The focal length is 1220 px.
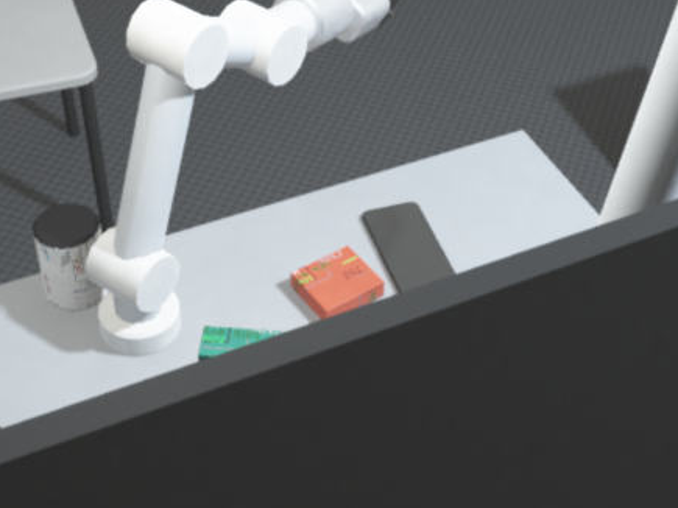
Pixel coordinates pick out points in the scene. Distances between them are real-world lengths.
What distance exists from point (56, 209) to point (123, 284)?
14.6 cm

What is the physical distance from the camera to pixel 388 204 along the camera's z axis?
1.590m

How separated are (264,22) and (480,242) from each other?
1.391 ft

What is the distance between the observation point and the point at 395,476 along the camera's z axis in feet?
2.456

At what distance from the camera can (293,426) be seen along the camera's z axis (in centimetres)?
66.4

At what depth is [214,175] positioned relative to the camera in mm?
2933

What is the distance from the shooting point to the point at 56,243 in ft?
4.495

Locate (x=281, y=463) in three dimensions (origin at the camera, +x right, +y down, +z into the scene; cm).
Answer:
(-3.2, 11.7, 68.3)

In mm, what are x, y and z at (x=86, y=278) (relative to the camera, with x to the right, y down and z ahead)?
(-288, 28, 1412)

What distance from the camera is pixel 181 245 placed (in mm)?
1528

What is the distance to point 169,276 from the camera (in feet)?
4.458

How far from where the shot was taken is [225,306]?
1.457 m

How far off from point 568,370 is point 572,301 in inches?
2.68

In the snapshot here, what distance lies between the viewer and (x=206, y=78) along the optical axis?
124.8 centimetres

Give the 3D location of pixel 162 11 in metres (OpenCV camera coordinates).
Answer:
(-0.174, -0.241, 1.226)
